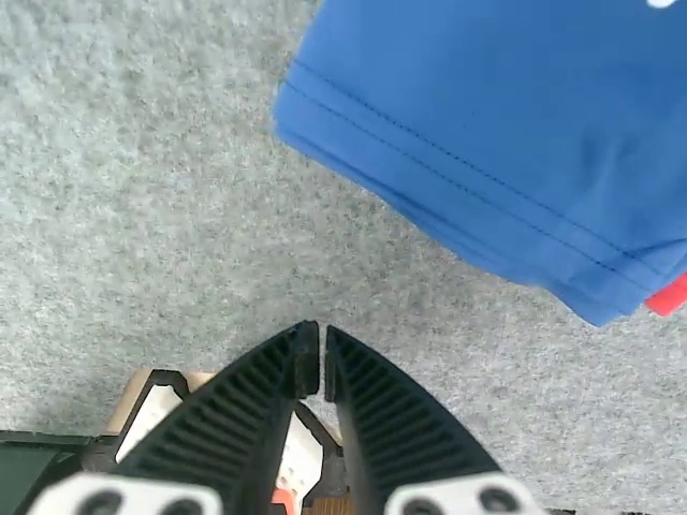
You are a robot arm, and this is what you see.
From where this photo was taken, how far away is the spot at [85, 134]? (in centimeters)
19.3cm.
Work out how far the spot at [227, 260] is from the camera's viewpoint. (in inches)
8.5in.
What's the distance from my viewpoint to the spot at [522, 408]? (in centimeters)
25.1cm.
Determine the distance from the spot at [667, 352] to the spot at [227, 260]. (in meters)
0.210m.
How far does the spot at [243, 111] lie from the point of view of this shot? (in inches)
7.3in.
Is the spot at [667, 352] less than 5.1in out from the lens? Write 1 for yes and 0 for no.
0
